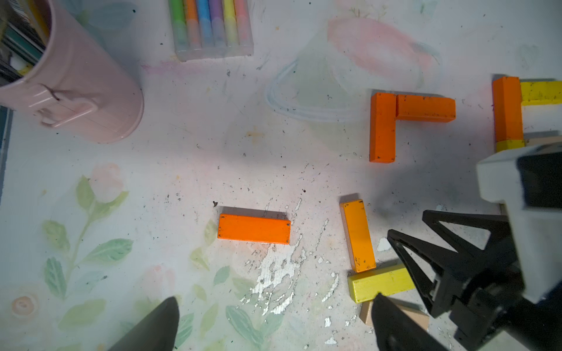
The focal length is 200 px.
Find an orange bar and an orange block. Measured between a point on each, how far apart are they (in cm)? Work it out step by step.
Orange bar: at (383, 100), depth: about 27.0 cm
Orange block: at (243, 228), depth: about 24.4 cm
Gap in the image plane: about 24.7 cm
Depth gap = 27.0 - 24.4 = 2.6 cm
Straight-line distance = sqrt(gap in the image plane^2 + depth gap^2) = sqrt(24.7^2 + 2.6^2) = 24.8 cm
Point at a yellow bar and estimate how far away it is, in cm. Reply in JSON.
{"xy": [389, 280], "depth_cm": 26.1}
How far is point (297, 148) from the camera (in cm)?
26.9
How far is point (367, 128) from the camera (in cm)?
28.0
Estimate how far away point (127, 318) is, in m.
0.24
